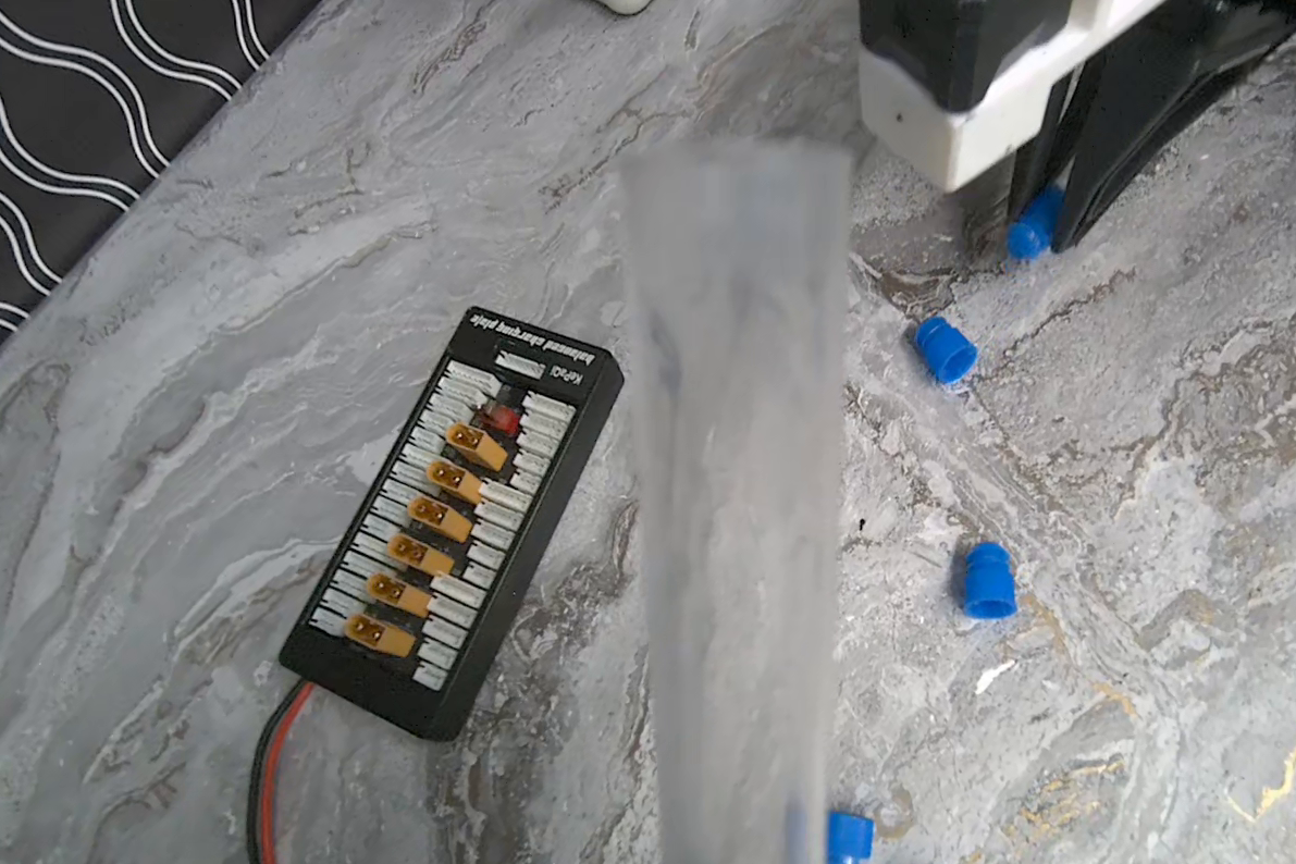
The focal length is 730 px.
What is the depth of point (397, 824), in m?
0.246
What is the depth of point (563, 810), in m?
0.239
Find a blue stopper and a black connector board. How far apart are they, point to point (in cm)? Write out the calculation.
Blue stopper: at (948, 353), depth ≈ 25.9 cm
Black connector board: at (404, 625), depth ≈ 25.2 cm
Difference in the image plane ≈ 20.9 cm
Depth difference = 25.9 - 25.2 = 0.7 cm
Distance = √(difference in the image plane² + depth difference²) = √(20.9² + 0.7²) = 20.9 cm
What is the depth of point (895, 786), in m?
0.225
